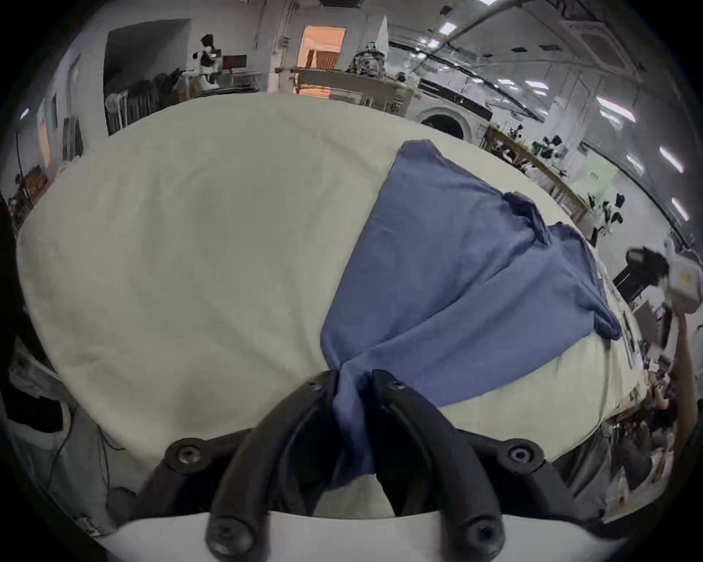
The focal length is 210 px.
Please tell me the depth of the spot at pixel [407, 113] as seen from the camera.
Looks like 110.2cm.

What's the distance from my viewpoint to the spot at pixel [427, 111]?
The camera is 105.8cm from the spot at pixel [427, 111].

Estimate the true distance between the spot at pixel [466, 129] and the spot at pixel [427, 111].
Around 31.7cm.

